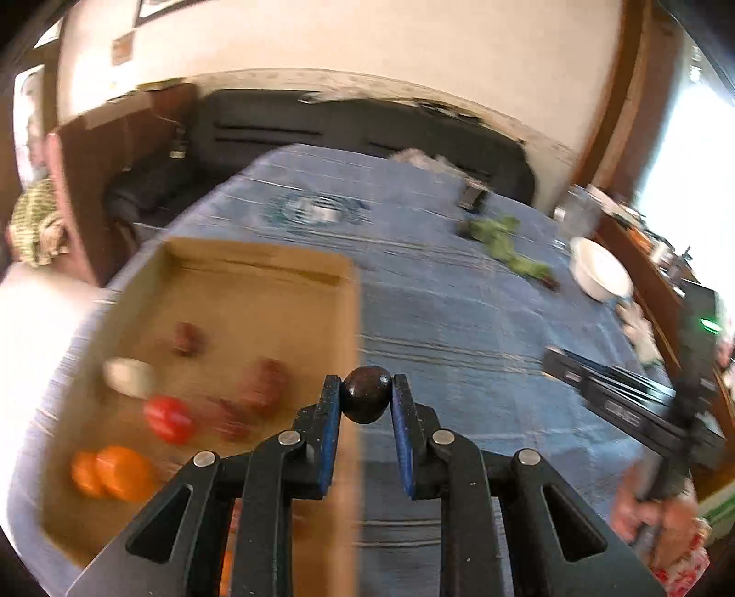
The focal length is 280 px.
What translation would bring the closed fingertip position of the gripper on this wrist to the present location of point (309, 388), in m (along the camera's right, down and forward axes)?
(-0.041, 0.023, 0.069)

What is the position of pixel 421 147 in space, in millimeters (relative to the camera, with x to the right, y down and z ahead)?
(249, -737, 1117)

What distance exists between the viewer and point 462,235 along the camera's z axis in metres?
0.412

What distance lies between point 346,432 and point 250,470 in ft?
0.326

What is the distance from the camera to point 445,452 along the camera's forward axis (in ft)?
0.233

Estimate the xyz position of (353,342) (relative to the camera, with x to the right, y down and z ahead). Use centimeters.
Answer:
(-0.9, 2.3, 19.5)

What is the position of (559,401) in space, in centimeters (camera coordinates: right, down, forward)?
(20.3, 9.6, 23.4)

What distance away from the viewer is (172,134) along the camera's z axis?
100.6 cm

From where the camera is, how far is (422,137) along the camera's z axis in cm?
109.9

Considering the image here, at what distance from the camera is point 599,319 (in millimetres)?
350

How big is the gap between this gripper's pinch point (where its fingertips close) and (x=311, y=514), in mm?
96

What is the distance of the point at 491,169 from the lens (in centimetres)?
114.5

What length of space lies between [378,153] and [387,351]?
3.801 feet

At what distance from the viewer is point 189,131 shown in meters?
1.079

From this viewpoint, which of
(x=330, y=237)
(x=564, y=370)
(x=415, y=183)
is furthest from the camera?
(x=415, y=183)

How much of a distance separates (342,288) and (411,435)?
0.202 meters

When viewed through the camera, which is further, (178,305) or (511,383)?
(511,383)

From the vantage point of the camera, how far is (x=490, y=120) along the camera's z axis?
3.762 feet

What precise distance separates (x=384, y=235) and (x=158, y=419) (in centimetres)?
32.6

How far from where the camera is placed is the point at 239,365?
19.7 centimetres

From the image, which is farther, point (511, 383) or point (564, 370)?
point (511, 383)

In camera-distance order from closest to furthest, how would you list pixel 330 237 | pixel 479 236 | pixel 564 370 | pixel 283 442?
pixel 283 442
pixel 564 370
pixel 330 237
pixel 479 236

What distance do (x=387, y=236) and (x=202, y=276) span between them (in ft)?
0.767

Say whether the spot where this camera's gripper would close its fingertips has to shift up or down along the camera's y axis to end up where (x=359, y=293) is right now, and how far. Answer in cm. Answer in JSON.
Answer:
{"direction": "up", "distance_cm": 5.1}

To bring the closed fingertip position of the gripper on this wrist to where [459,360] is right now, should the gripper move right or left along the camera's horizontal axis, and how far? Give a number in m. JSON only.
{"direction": "right", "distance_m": 0.086}

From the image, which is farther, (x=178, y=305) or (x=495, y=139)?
(x=495, y=139)

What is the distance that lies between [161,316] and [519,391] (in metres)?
0.342
